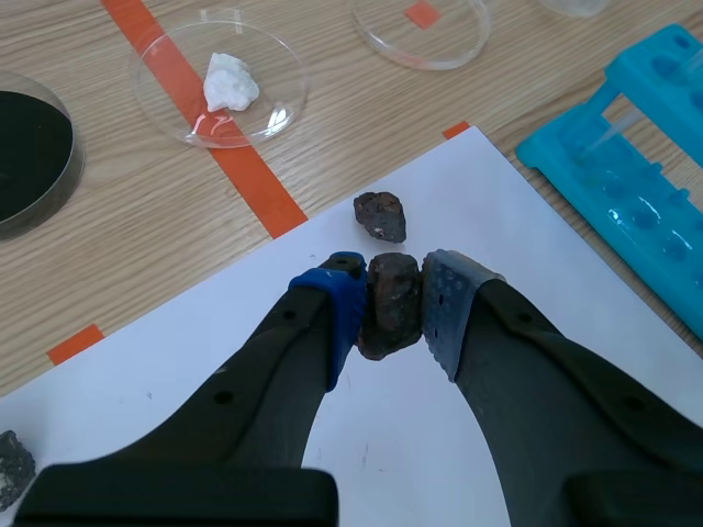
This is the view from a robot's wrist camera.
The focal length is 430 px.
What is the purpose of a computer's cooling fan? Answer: A cooling fan moves air through the computer to carry heat away from its components.
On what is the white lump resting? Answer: The white lump is resting in a clear, round, shallow dish.
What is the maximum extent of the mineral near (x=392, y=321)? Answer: Roughly 35 millimetres.
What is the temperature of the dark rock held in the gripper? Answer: The photo cannot show that.
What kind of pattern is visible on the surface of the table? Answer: The table surface has a light wood-grain pattern.
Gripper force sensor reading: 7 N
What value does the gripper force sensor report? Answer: The gripper force sensor reports 7 N.
